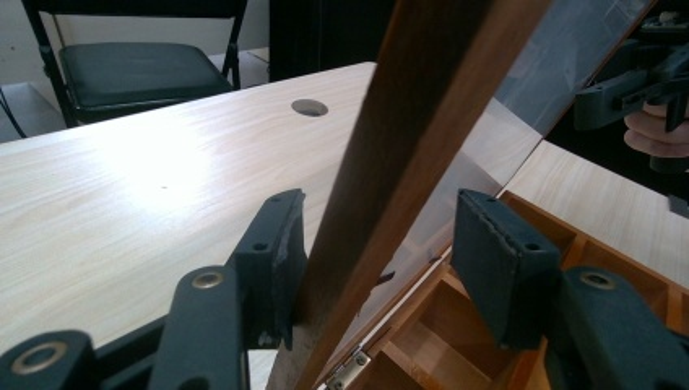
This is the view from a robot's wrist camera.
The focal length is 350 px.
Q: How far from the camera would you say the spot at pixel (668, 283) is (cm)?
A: Approximately 24.3 centimeters.
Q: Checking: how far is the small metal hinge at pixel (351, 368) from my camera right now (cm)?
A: That's 16.1 centimeters.
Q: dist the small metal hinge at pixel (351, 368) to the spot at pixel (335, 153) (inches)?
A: That's roughly 10.3 inches.
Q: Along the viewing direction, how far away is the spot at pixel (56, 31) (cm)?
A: Its depth is about 114.2 centimeters.
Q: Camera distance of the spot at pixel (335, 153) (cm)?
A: I'd estimate 39.2 centimeters.
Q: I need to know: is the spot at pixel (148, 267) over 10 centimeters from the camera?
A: Yep
